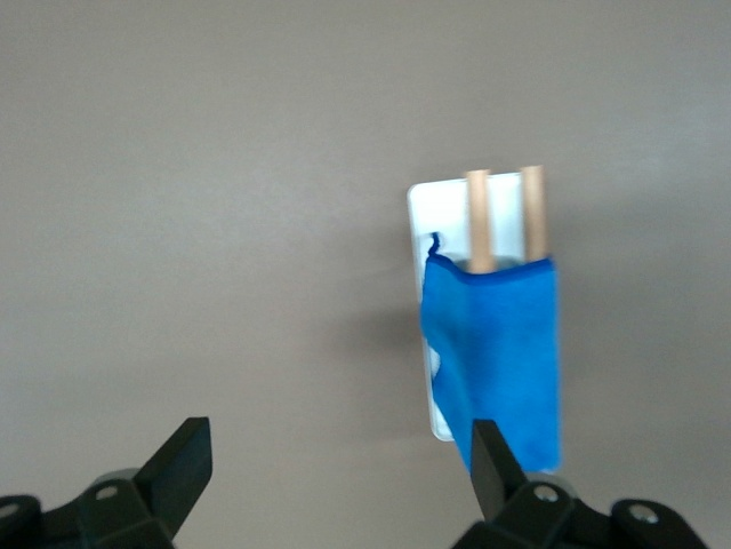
Q1. Locate any rods and estimate the distance from the camera (cm).
A1. (476, 217), 26.9 cm

Q2. Point to the towel.
A2. (497, 343)

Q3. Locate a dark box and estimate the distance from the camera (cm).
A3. This image doesn't seem to have a dark box in it.

